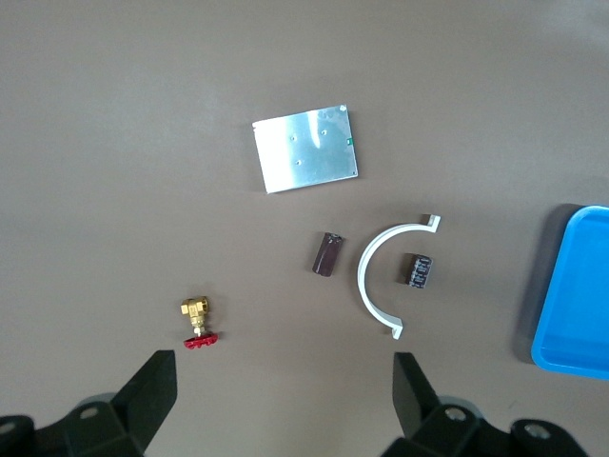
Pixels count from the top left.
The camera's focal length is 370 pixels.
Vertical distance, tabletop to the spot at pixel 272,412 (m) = 0.000
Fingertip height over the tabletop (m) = 0.408
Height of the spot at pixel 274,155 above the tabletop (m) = 0.039
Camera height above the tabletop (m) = 0.560
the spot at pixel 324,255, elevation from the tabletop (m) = 0.024
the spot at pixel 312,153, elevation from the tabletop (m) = 0.038
